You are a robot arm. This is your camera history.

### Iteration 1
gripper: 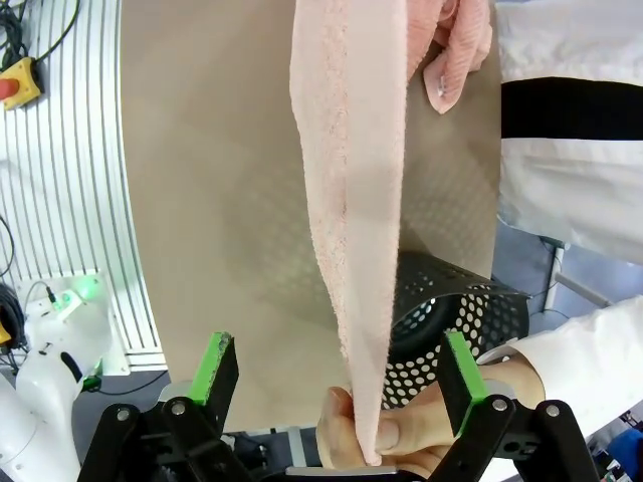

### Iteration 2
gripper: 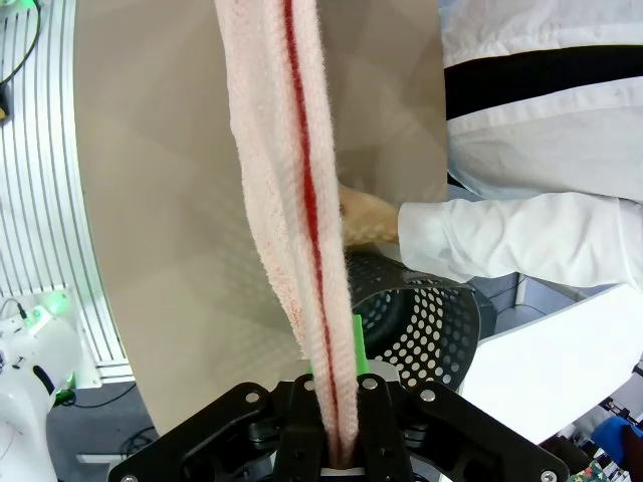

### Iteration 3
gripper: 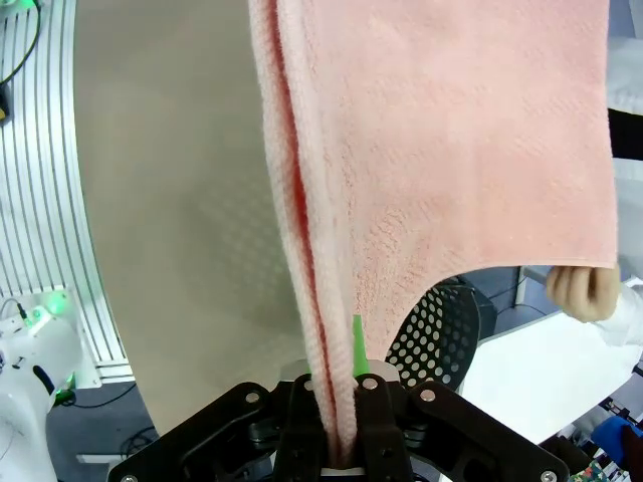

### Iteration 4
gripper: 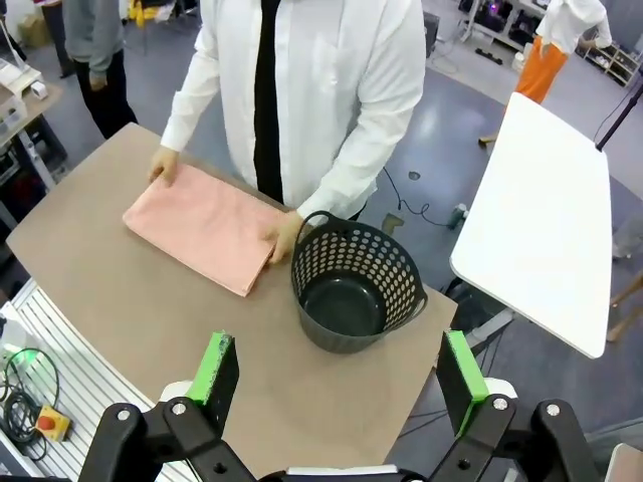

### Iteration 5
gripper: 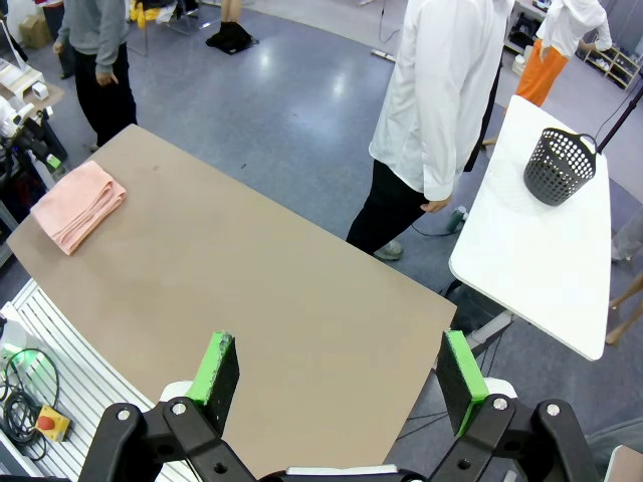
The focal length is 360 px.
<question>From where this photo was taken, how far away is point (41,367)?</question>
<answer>770 millimetres.</answer>
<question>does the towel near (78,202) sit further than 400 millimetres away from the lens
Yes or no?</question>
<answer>Yes.</answer>
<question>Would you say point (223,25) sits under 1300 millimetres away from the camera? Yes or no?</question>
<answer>No.</answer>
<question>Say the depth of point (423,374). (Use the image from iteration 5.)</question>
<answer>It's roughly 775 millimetres from the lens.</answer>
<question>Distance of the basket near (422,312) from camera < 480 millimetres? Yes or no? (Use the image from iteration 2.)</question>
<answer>No.</answer>
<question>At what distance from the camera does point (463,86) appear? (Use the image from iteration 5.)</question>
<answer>Its depth is about 761 millimetres.</answer>
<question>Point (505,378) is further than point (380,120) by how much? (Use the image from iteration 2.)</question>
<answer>Depth difference is 273 millimetres.</answer>
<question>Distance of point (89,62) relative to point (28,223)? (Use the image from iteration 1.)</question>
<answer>~343 millimetres</answer>
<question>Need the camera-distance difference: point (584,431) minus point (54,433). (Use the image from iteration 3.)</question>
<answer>607 millimetres.</answer>
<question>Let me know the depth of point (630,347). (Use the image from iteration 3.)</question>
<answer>It's roughly 1081 millimetres from the lens.</answer>
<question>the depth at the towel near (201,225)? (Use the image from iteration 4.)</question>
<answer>Approximately 881 millimetres.</answer>
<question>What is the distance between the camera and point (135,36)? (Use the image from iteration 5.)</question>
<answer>2996 millimetres, roughly.</answer>
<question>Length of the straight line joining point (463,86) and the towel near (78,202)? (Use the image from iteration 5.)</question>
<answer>My estimate is 1095 millimetres.</answer>
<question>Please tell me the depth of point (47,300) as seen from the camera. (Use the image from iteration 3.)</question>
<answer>Estimated at 589 millimetres.</answer>
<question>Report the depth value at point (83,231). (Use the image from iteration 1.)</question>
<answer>Estimated at 593 millimetres.</answer>
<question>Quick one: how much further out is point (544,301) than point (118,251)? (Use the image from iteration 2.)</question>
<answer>Estimated 1548 millimetres.</answer>
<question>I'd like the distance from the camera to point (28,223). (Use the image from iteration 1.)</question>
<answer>It's 562 millimetres away.</answer>
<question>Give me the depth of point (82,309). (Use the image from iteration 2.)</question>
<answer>Estimated at 625 millimetres.</answer>
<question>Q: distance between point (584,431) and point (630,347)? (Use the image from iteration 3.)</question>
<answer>Around 1605 millimetres, point to point.</answer>
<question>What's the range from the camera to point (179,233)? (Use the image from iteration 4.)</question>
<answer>Roughly 865 millimetres.</answer>
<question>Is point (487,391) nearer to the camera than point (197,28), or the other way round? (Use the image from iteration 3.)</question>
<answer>I'd say point (197,28).</answer>
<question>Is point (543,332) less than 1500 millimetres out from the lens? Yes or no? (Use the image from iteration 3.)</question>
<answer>Yes.</answer>
